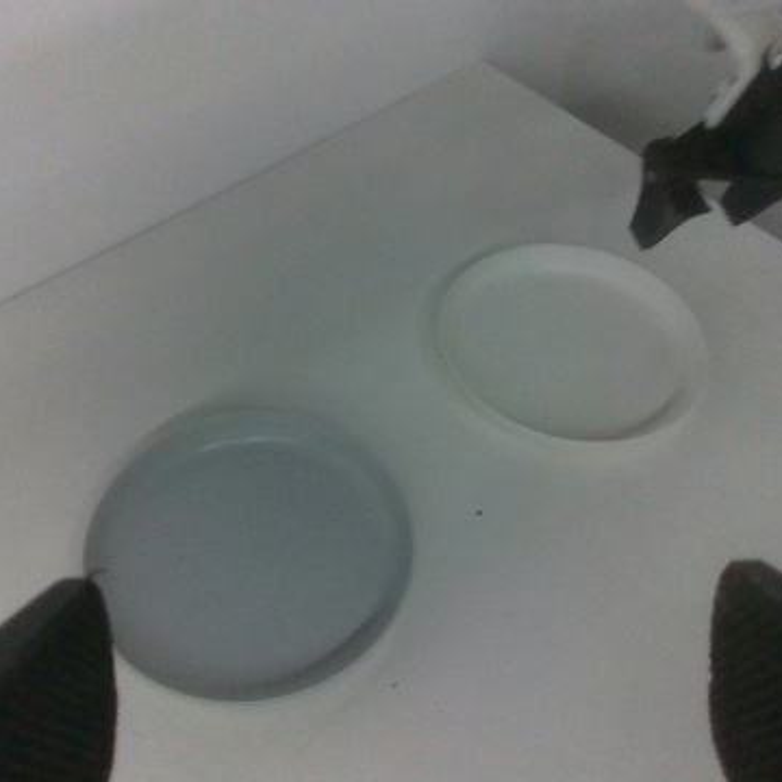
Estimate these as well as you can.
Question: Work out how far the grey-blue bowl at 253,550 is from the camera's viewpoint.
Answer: 0.60 m

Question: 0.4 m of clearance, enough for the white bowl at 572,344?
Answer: Yep

